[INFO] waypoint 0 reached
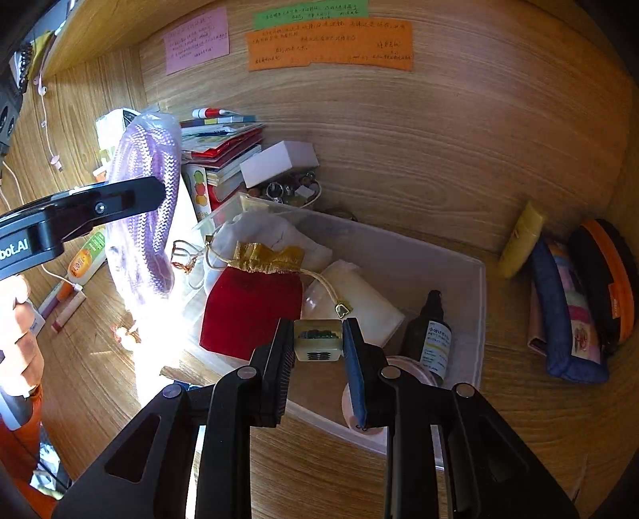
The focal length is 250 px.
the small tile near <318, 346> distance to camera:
11 centimeters.
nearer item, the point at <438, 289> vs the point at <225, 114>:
The point at <438, 289>.
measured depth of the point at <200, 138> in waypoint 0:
24 centimeters.
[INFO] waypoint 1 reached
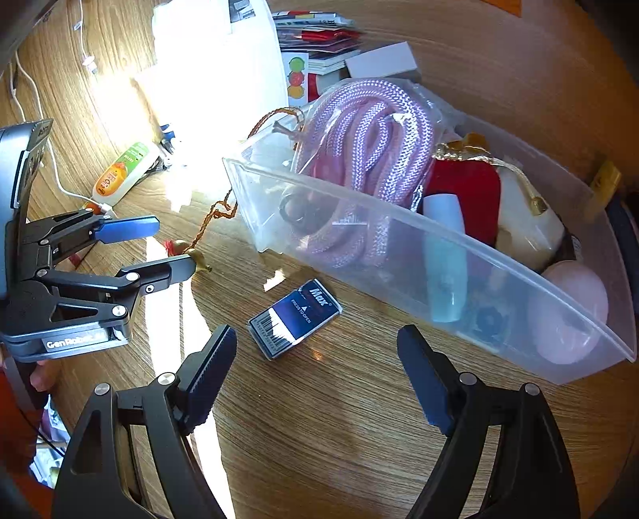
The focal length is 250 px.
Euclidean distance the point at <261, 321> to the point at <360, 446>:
9 centimeters.
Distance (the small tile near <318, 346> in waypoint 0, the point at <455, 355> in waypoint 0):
11 centimeters.
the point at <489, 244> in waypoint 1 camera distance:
11 centimeters.
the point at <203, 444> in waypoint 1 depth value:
10 centimeters.
